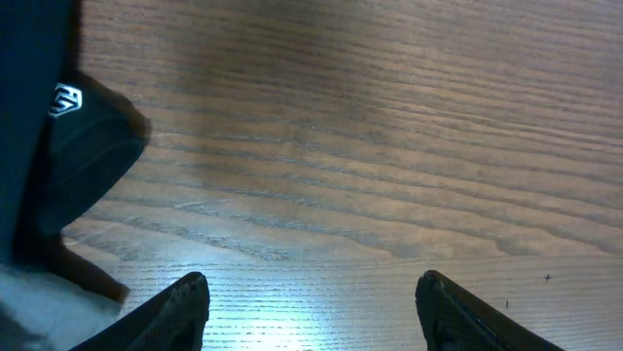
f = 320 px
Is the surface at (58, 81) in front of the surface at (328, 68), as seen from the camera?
yes
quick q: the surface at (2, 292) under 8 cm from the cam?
no
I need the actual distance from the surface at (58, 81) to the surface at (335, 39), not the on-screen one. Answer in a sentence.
My estimate is 14.3 cm.
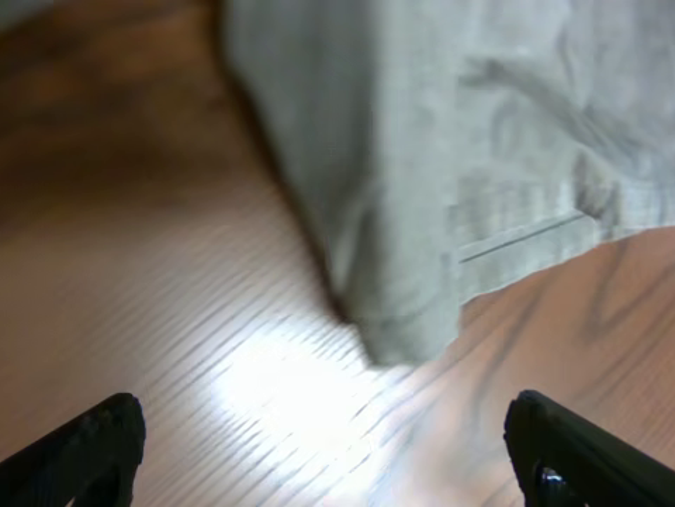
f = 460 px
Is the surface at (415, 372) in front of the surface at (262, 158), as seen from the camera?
no
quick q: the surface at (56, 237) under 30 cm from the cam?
yes
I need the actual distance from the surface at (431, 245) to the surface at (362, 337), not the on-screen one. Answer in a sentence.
My estimate is 5.0 cm.
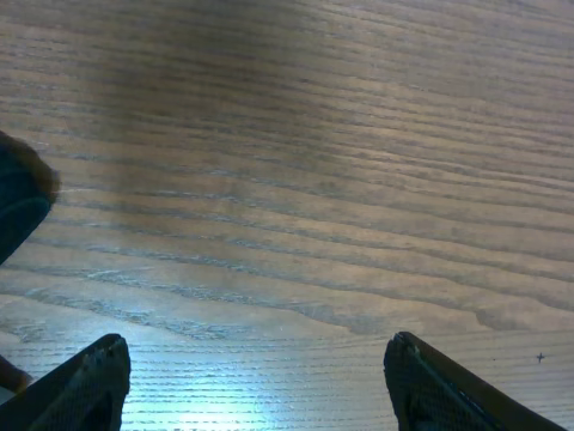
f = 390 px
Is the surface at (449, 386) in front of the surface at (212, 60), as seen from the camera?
yes
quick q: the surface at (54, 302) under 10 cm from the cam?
no
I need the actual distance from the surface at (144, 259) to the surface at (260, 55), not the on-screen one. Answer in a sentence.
My estimate is 11.4 cm.
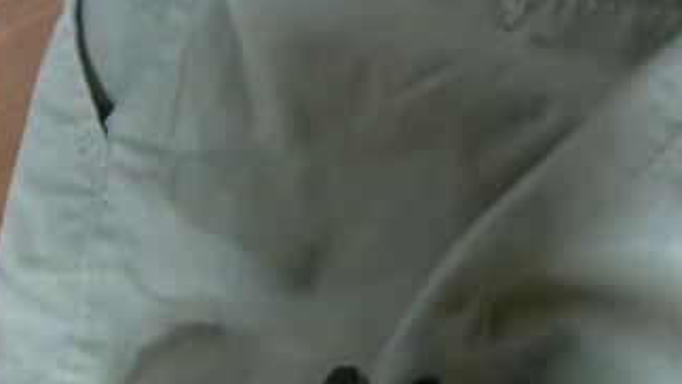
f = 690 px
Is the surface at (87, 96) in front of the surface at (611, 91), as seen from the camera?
no
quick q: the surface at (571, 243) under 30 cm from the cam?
yes
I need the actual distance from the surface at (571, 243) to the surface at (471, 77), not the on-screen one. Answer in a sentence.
My estimate is 5.6 cm.
